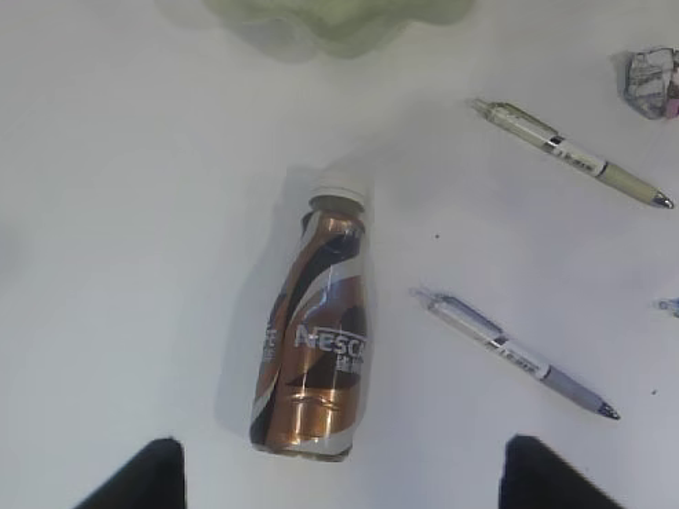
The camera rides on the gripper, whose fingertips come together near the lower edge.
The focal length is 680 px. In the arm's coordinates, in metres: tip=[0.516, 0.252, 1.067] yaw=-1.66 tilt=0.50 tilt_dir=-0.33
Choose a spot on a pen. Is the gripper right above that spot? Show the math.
Pen: pixel (506, 116)
Going straight down, the gripper lands at: (279, 420)
Offset right in the picture ≈ 0.144 m
Offset up in the picture ≈ 0.193 m
Picture right, in the arm's axes = (cos(yaw), sin(yaw)) = (cos(-1.66), sin(-1.66)) = (-0.089, -0.996)
Picture up, in the arm's axes = (-sin(yaw), cos(yaw)) = (0.996, -0.089)
Move = offset right × picture right + offset up × picture up = 0.144 × (-0.089, -0.996) + 0.193 × (0.996, -0.089) = (0.179, -0.161) m
New position = tip + move = (0.516, 0.252) + (0.179, -0.161) = (0.695, 0.091) m
Distance to move = √(0.179² + (-0.161)²) = 0.241 m
Lined up (within 0.02 m)? 0.241 ≥ 0.02, so no
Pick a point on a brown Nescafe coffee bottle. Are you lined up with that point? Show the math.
Brown Nescafe coffee bottle: pixel (307, 399)
Going straight down, the gripper lands at: (279, 420)
Offset right in the picture ≈ 0.014 m
Offset up in the picture ≈ 0.010 m
Picture right, in the arm's axes = (cos(yaw), sin(yaw)) = (cos(-1.66), sin(-1.66)) = (-0.089, -0.996)
Picture up, in the arm's axes = (-sin(yaw), cos(yaw)) = (0.996, -0.089)
Move = offset right × picture right + offset up × picture up = 0.014 × (-0.089, -0.996) + 0.010 × (0.996, -0.089) = (0.009, -0.015) m
New position = tip + move = (0.516, 0.252) + (0.009, -0.015) = (0.525, 0.237) m
Distance to move = √(0.009² + (-0.015)²) = 0.017 m
Lined up (within 0.02 m)? 0.017 < 0.02, so yes
